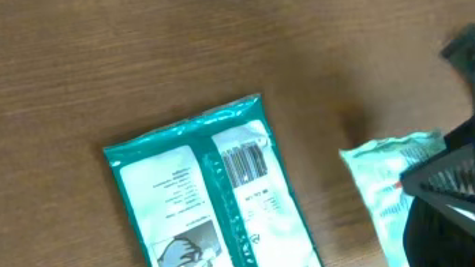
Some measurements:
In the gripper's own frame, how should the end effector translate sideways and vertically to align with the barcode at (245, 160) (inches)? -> right: 1.8 inches and down: 6.2 inches
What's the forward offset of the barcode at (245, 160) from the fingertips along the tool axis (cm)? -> 22.6 centimeters
